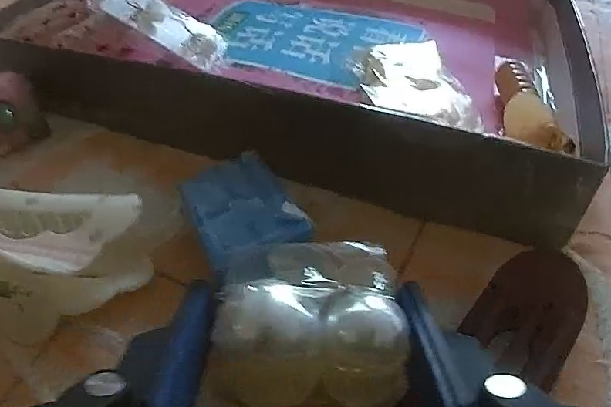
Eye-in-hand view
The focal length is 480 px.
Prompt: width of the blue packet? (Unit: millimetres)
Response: 28 mm

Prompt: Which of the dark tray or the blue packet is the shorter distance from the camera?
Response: The blue packet

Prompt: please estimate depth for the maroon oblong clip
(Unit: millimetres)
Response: 114 mm

